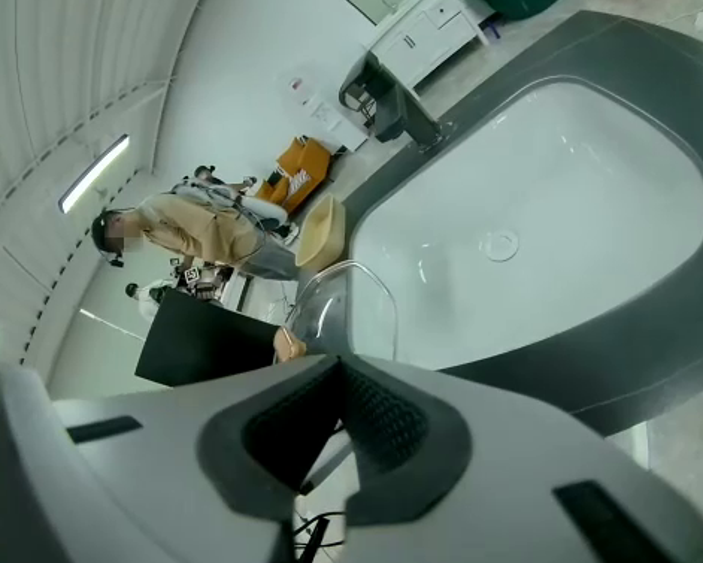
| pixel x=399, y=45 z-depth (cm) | 141 |
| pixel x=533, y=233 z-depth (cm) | 24 |
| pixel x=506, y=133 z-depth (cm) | 25 |
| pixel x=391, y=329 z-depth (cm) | 31 |
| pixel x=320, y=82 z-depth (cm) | 207 |
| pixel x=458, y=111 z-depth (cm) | 30 |
